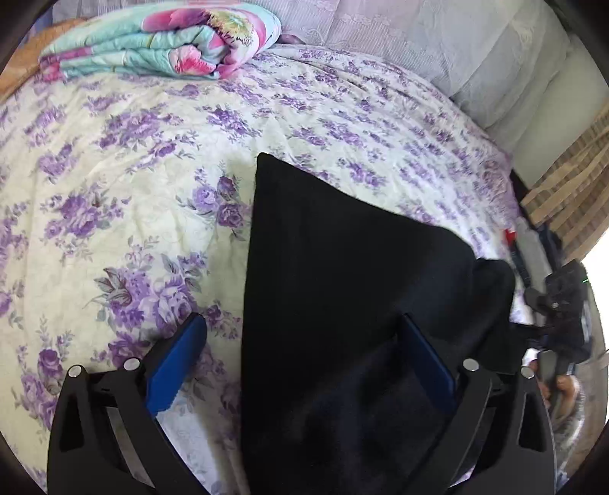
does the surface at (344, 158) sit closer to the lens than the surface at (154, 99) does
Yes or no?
no
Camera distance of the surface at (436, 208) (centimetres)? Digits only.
29
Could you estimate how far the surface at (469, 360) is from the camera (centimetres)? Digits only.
6
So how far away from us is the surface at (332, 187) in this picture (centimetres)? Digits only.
17
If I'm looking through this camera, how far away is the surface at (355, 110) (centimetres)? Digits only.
43
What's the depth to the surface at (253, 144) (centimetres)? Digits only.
20
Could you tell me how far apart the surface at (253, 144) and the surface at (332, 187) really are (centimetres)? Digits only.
9
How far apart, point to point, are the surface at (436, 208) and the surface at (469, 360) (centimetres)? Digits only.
28
